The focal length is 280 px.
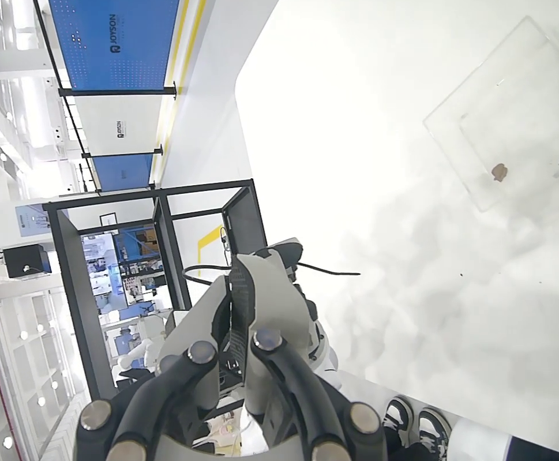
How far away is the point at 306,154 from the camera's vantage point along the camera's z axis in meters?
0.477

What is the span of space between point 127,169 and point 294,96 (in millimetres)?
4713

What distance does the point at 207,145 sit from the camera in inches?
105.01

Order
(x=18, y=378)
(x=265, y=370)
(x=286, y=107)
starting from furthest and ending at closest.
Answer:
(x=18, y=378)
(x=286, y=107)
(x=265, y=370)

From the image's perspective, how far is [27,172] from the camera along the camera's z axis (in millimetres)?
4133

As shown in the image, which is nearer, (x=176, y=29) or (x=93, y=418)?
(x=93, y=418)

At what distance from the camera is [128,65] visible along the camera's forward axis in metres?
2.705

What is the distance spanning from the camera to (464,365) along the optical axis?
29.9 cm

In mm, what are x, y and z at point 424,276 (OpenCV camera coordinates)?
(161, 55, 328)

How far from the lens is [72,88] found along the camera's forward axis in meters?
2.716

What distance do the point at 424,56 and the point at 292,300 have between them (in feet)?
0.999

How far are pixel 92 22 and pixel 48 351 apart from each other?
5.196 metres

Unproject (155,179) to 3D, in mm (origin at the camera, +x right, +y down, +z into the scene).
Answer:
(-2212, -875, 4699)

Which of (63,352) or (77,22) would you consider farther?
(63,352)

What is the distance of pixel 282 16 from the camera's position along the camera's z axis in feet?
1.559

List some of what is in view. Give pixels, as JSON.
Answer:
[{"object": "zip tie", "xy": [336, 271]}, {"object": "clear flat tray", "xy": [525, 71]}]

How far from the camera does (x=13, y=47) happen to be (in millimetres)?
3433

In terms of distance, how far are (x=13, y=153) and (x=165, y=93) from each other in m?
3.057
